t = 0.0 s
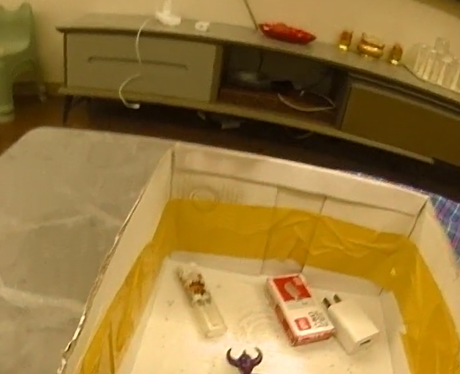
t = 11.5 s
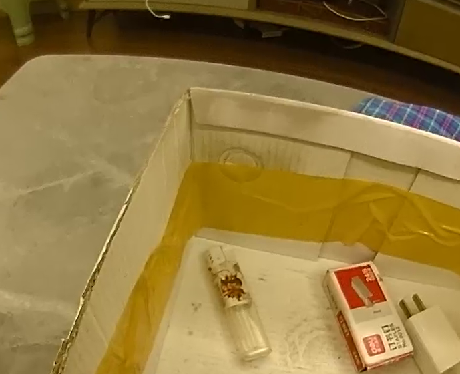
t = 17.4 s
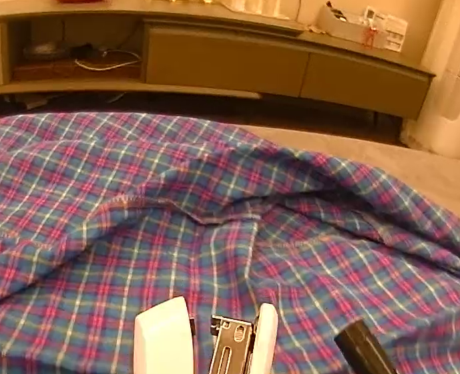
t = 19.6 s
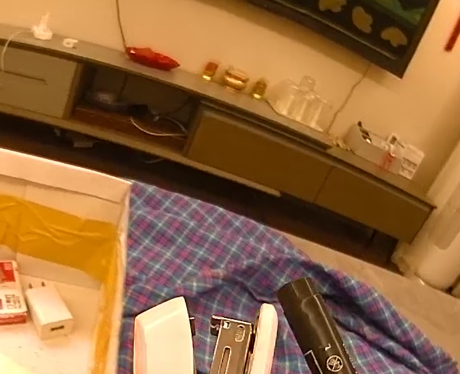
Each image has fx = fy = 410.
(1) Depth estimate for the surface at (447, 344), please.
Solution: 59.4 centimetres.
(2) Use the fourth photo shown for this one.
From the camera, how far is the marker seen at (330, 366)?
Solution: 11.6 centimetres.
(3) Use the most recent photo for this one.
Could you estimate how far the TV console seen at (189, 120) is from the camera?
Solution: 168.0 centimetres.
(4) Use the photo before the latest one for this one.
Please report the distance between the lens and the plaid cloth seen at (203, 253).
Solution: 29.2 centimetres.
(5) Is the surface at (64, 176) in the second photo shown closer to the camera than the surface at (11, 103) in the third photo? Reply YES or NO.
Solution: YES.
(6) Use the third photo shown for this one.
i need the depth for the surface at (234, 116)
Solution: 166.1 centimetres.
